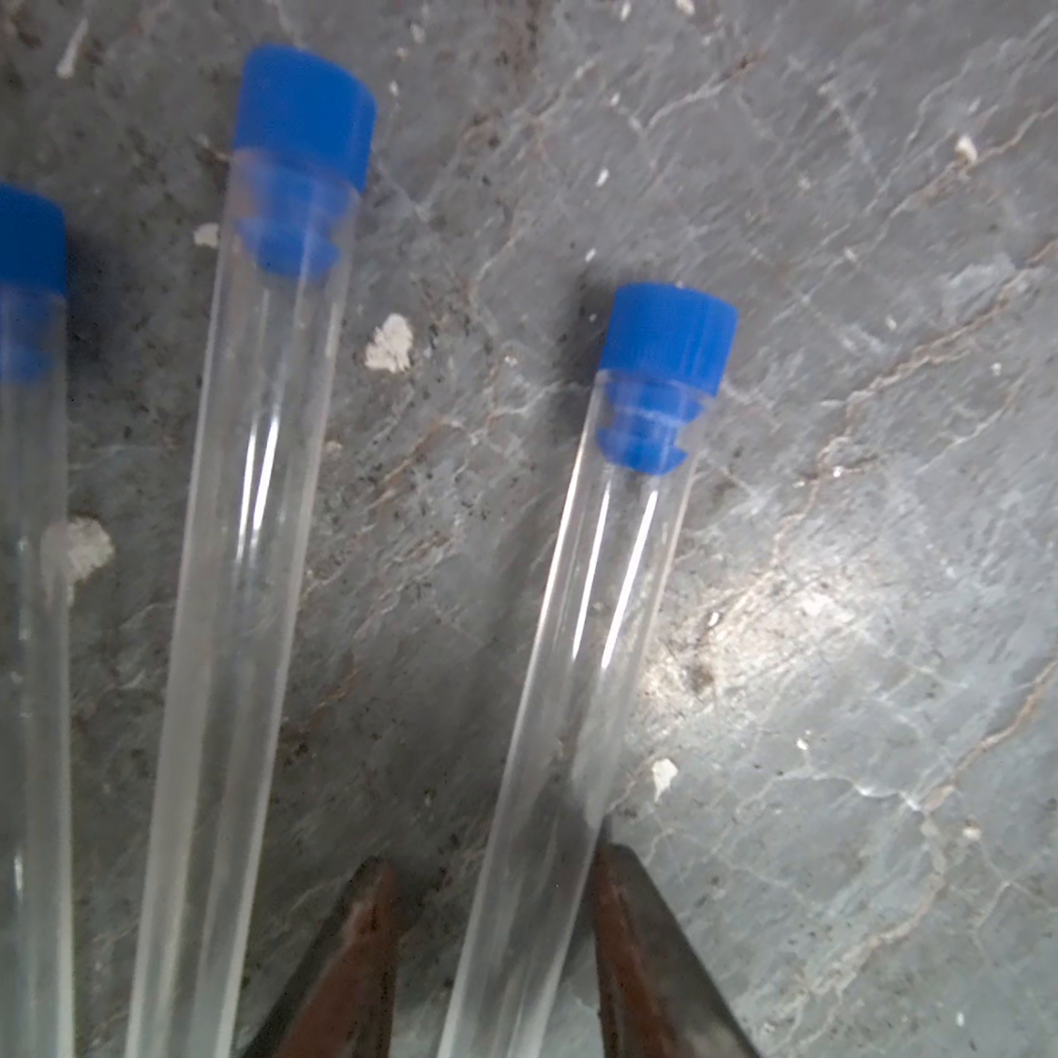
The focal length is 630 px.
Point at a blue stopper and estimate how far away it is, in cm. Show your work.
Location: (670, 330)
Opposite edges: (599, 364), (715, 393)
Apparent span = √((715 − 599)² + (393 − 364)²) = 120 px
True span ≈ 1.5 cm
Distance from the camera = focal length × true span / apparent span = 630 × 1.5 / 120 = 7.9 cm
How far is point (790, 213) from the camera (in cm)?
8.8
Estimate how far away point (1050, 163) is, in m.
0.088
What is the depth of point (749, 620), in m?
0.094
